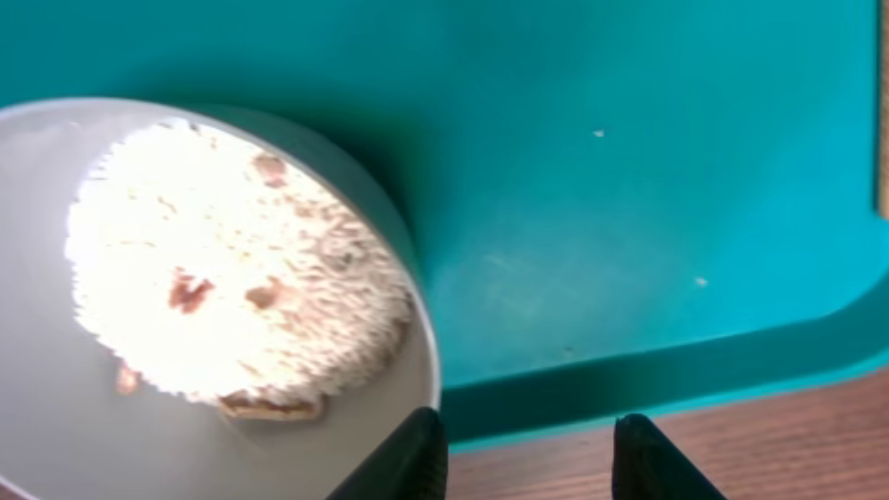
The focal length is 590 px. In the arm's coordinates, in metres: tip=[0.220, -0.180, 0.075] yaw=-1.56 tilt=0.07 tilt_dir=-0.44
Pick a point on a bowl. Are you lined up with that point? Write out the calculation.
Bowl: at (29, 445)
Going straight down, the gripper lands at: (521, 240)
Error right in the image ≈ -0.125 m
Error up in the image ≈ -0.041 m
Image right, in the arm's axes = (cos(yaw), sin(yaw)) = (cos(-1.56), sin(-1.56)) = (0.011, -1.000)
Image up, in the arm's axes = (-sin(yaw), cos(yaw)) = (1.000, 0.011)
Move = error right × image right + error up × image up = -0.125 × (0.011, -1.000) + (-0.041) × (1.000, 0.011) = (-0.042, 0.125) m
New position = tip + move = (0.220, -0.180) + (-0.042, 0.125) = (0.178, -0.055) m
Length of the move = √((-0.042)² + 0.125²) = 0.132 m
Lined up (within 0.02 m)? 0.132 ≥ 0.02, so no
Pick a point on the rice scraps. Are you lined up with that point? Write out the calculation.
Rice scraps: at (225, 274)
Going straight down, the gripper lands at: (521, 240)
Error right in the image ≈ -0.077 m
Error up in the image ≈ -0.001 m
Image right, in the arm's axes = (cos(yaw), sin(yaw)) = (cos(-1.56), sin(-1.56)) = (0.011, -1.000)
Image up, in the arm's axes = (-sin(yaw), cos(yaw)) = (1.000, 0.011)
Move = error right × image right + error up × image up = -0.077 × (0.011, -1.000) + (-0.001) × (1.000, 0.011) = (-0.002, 0.077) m
New position = tip + move = (0.220, -0.180) + (-0.002, 0.077) = (0.218, -0.103) m
Length of the move = √((-0.002)² + 0.077²) = 0.077 m
Lined up (within 0.02 m)? 0.077 ≥ 0.02, so no
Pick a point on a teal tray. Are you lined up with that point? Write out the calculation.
Teal tray: at (677, 121)
Going straight down, the gripper lands at: (521, 240)
Error right in the image ≈ 0.041 m
Error up in the image ≈ 0.035 m
Image right, in the arm's axes = (cos(yaw), sin(yaw)) = (cos(-1.56), sin(-1.56)) = (0.011, -1.000)
Image up, in the arm's axes = (-sin(yaw), cos(yaw)) = (1.000, 0.011)
Move = error right × image right + error up × image up = 0.041 × (0.011, -1.000) + 0.035 × (1.000, 0.011) = (0.035, -0.041) m
New position = tip + move = (0.220, -0.180) + (0.035, -0.041) = (0.255, -0.221) m
Length of the move = √(0.035² + (-0.041)²) = 0.054 m
Lined up (within 0.02 m)? 0.054 ≥ 0.02, so no
